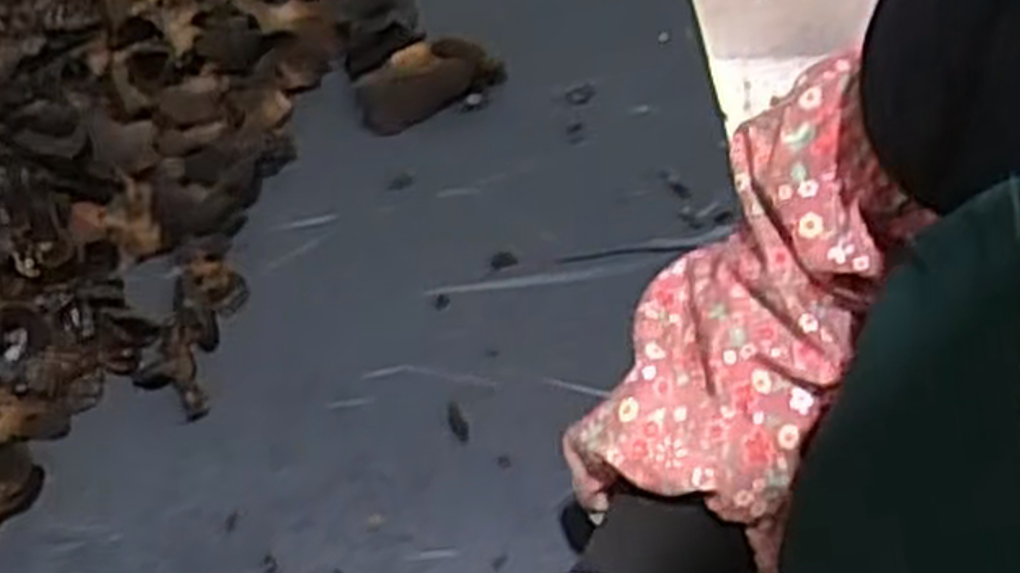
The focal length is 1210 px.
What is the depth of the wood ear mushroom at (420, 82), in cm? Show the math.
Endpoints: (361, 120), (498, 60)
Real size ≈ 8.8 cm
Apparent size = √((498 - 361)² + (120 - 60)²) = 150 px
Distance = focal length · real size / apparent size = 1210 · 8.8 / 150 = 71.0 cm
